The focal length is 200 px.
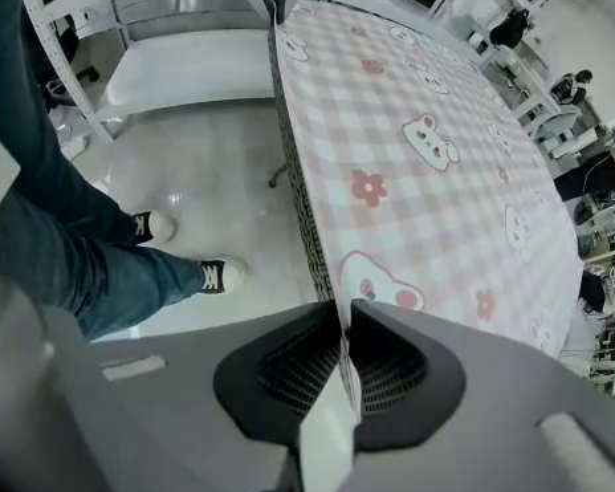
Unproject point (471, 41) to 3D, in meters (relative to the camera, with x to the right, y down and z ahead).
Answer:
(1.100, -1.397, 0.633)

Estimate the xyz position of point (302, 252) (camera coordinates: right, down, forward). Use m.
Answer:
(-0.019, 0.027, 0.815)

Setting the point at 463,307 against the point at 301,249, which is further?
the point at 301,249

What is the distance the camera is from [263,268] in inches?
30.80

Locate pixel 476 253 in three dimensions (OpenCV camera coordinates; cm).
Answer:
(17.2, 1.6, 16.4)

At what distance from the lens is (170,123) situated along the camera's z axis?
79.3 centimetres

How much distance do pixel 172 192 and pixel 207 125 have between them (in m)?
0.365

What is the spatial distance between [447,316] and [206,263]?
2.368ft

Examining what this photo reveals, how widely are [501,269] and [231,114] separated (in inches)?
45.13

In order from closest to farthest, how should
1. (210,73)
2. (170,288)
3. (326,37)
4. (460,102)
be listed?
(326,37), (460,102), (170,288), (210,73)

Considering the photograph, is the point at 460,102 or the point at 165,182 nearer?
the point at 460,102

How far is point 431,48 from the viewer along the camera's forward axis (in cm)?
26.8

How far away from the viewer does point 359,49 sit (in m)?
0.202

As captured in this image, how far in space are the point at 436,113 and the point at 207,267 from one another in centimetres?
75.6

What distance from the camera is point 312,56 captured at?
0.582ft

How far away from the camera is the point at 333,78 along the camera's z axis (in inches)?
6.92

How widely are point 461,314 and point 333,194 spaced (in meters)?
0.157

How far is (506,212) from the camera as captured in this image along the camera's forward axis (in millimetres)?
190

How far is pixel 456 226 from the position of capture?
0.166 meters

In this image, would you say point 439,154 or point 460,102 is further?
point 460,102

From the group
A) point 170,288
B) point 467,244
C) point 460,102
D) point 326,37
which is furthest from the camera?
point 170,288

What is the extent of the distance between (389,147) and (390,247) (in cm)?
10.2

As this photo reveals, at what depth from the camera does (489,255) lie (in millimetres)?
168
